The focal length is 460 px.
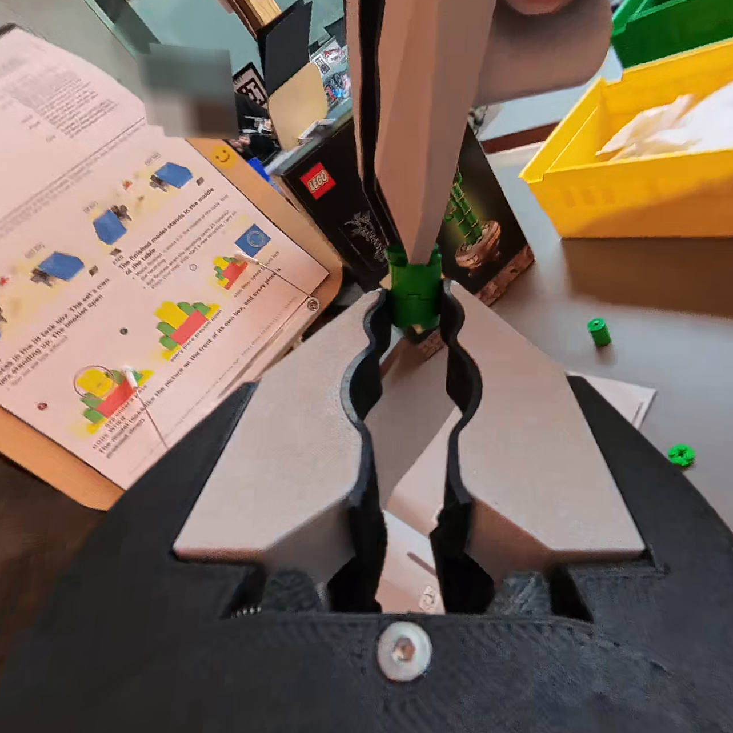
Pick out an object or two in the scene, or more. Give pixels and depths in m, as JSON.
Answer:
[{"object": "Lego box", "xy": [339, 210], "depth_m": 0.443}, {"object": "instruction sheet", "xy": [77, 245], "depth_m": 0.441}]

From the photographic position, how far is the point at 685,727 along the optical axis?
0.044 metres

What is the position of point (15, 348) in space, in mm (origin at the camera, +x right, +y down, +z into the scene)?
(-289, -18, 424)

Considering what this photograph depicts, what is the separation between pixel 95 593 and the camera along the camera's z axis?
0.218ft

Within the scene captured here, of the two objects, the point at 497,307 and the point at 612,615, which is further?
the point at 497,307

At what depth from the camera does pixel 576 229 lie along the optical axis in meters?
0.517

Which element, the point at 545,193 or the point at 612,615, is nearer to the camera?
the point at 612,615

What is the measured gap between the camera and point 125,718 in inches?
2.03

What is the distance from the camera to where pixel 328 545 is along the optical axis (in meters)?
0.073

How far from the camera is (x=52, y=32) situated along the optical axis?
12.079ft

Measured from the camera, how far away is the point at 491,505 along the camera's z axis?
70 mm

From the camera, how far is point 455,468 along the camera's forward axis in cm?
7.6

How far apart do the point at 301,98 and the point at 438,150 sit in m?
2.067

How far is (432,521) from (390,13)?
37.3cm

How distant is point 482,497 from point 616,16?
83.3cm

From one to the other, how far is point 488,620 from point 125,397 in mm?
456

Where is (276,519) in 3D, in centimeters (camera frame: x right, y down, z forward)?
(-1.2, 2.2, 7.2)
